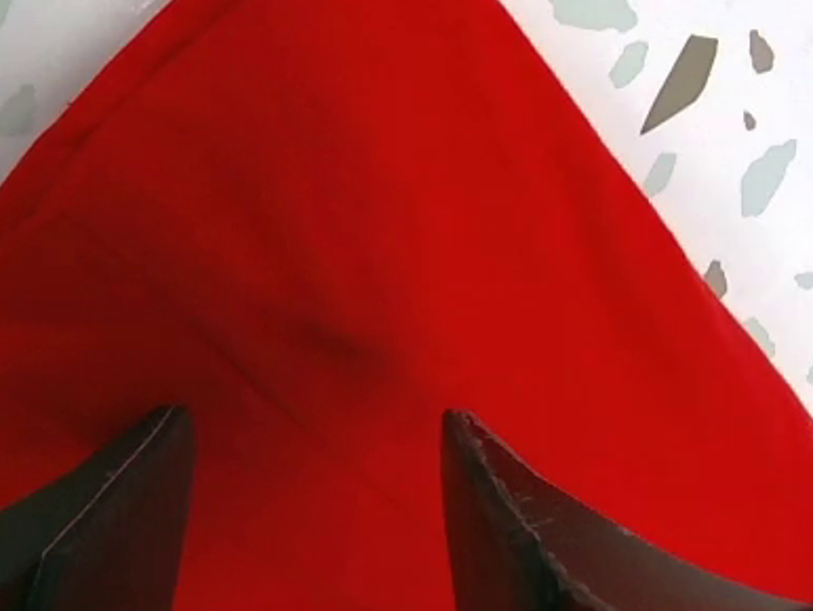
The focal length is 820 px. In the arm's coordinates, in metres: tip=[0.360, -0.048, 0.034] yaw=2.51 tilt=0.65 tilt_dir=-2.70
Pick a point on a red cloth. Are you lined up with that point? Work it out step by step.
Red cloth: pixel (329, 218)
Going straight down, the gripper lands at: (285, 387)
Error right in the image ~ 0.008 m
Error up in the image ~ 0.035 m
Image right, in the arm's axes = (cos(yaw), sin(yaw)) = (cos(2.51), sin(2.51)) = (-0.807, 0.590)
Image up, in the arm's axes = (-sin(yaw), cos(yaw)) = (-0.590, -0.807)
Move = error right * image right + error up * image up = 0.008 * (-0.807, 0.590) + 0.035 * (-0.590, -0.807) = (-0.027, -0.024) m
Target = tip + move = (0.360, -0.048) + (-0.027, -0.024) = (0.333, -0.072) m
Distance to move = sqrt((-0.027)**2 + (-0.024)**2) = 0.036 m
Lined up (within 0.02 m)? 0.036 >= 0.02, so no
